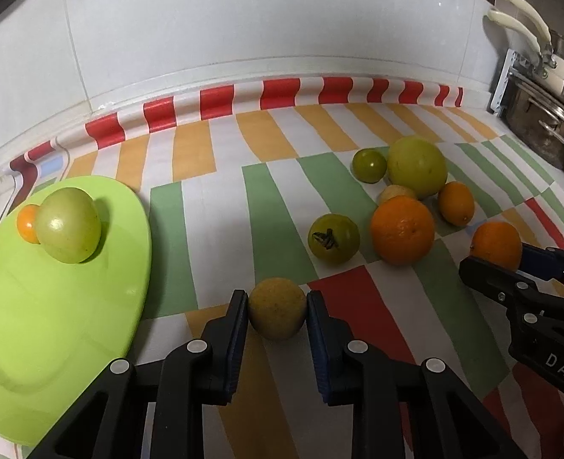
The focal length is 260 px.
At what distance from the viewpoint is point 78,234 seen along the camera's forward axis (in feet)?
0.404

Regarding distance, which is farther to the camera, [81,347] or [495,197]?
[495,197]

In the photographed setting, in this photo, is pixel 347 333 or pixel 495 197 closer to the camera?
pixel 347 333

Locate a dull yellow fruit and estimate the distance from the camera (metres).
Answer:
(276, 313), 0.106 metres

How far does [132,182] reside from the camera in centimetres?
20.2

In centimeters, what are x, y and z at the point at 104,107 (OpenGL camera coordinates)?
(-20.7, 14.4, -22.9)

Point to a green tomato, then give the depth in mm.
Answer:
(68, 230), 119 mm

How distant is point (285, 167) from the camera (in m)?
0.213

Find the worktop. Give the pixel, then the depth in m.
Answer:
(216, 206), 0.181 m

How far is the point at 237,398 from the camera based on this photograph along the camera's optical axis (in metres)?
0.102

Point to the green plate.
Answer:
(38, 313)

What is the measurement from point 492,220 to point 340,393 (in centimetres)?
21.9

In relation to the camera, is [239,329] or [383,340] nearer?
[239,329]

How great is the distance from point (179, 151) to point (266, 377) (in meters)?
0.210

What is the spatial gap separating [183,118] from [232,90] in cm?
6.4

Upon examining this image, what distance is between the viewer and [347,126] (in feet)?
0.878

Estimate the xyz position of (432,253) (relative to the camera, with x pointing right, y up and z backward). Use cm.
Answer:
(10.3, -1.6, -15.7)

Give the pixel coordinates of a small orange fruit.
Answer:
[27, 223]

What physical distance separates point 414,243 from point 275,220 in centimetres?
9.0

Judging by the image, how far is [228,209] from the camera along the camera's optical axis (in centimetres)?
18.0

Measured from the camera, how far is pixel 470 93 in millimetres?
354

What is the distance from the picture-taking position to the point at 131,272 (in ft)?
0.413
